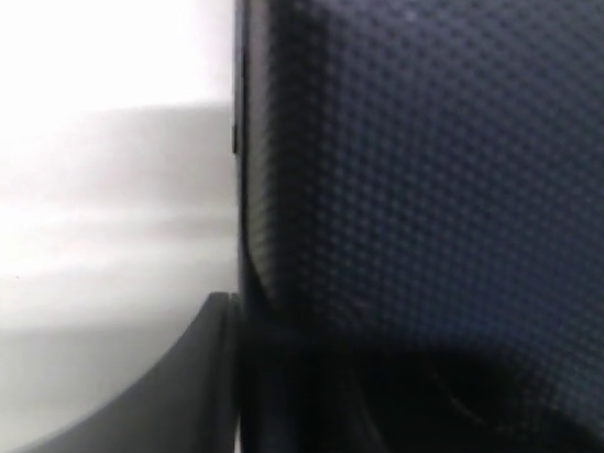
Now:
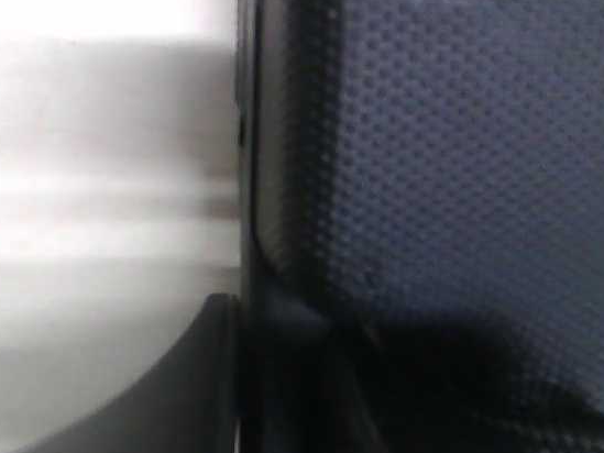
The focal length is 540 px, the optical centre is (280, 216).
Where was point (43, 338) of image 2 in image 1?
[136, 333]
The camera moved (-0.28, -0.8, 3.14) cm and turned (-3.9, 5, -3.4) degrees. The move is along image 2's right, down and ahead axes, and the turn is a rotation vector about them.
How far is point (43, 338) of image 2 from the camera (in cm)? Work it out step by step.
In image 1: (136, 333)
Lens distortion: small
Corrected for the turn = (136, 333) rotated by (3.9, -5, 3.4) degrees = (80, 287)
Disparity in y = 287 − 338 = -51 px
Pixels from centre = 287 − 216 = 71 px
Depth = (focal length × move down − pixels from centre × move ahead) / disparity = (540 × (-0.8) − 71 × 3.14) / (-51) = (-432 − 222.94) / (-51) = -654.94 / (-51) = 12.8 cm
